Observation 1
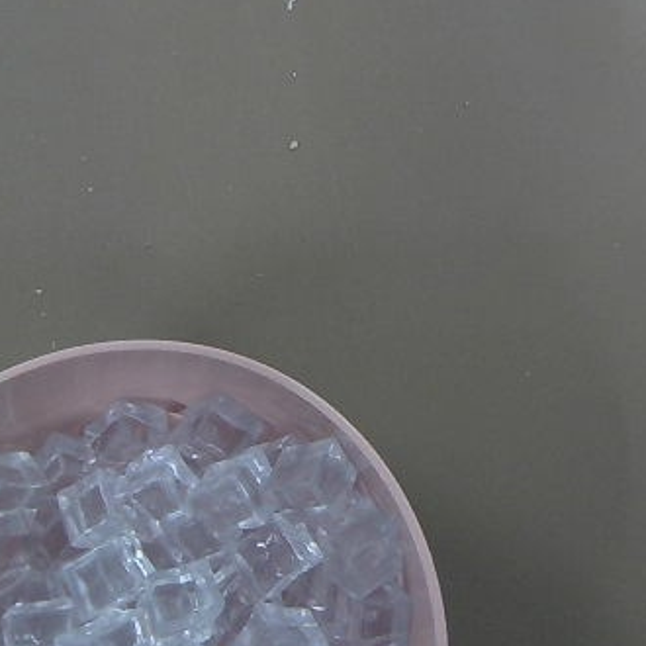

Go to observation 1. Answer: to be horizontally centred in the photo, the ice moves right.
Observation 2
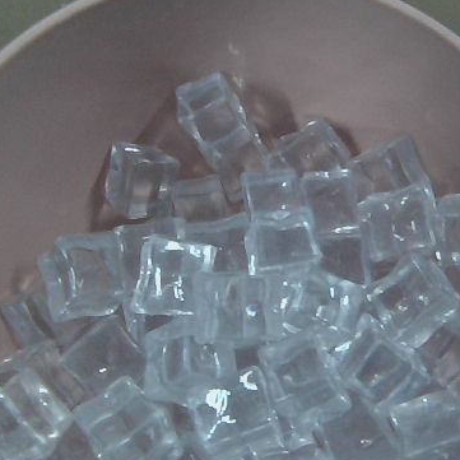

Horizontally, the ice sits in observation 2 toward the left.
